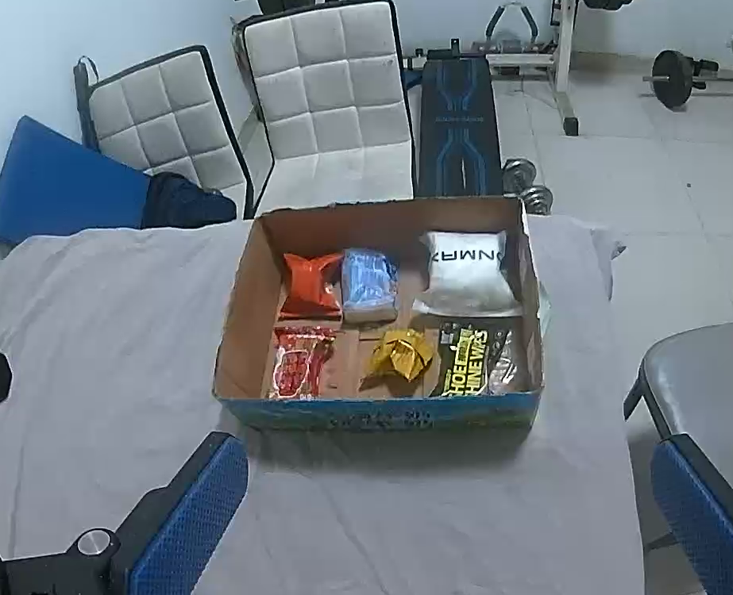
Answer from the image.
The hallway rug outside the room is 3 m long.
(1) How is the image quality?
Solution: Slightly soft and grainy
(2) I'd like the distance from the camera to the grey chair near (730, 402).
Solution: About 718 mm from the camera.
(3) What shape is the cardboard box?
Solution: Rectangular, with an open top
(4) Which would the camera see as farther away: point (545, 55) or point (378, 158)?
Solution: I think point (545, 55).
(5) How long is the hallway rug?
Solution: The hallway rug is 3 m long.
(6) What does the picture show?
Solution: An open cardboard box holding six small packages sits on a cloth-covered table, with chairs and gym equipment behind it.
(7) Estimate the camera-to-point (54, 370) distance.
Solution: It's 682 mm away.
